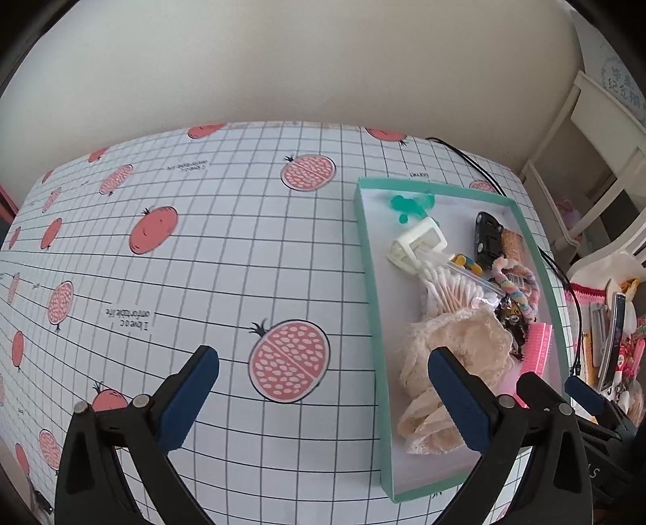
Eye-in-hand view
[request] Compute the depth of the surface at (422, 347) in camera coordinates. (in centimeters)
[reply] 14.7
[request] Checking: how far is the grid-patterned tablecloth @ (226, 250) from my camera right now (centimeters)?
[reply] 22.8
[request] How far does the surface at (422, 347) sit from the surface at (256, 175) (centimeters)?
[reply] 25.4
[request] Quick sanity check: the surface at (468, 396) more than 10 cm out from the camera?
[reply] No
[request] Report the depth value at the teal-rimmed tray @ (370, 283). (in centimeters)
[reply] 20.6
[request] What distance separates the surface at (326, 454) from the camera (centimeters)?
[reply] 15.8
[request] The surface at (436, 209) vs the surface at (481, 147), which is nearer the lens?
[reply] surface at (436, 209)
